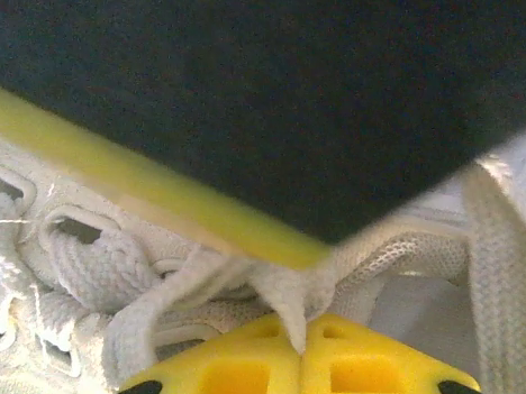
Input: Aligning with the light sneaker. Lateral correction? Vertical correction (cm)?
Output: 5.4 cm to the left, 0.4 cm up
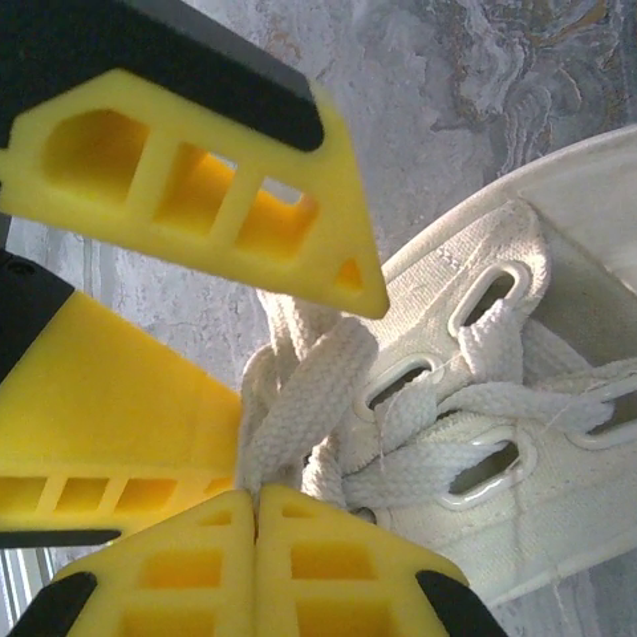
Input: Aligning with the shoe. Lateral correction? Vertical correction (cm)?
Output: 5.0 cm to the right, 0.6 cm up
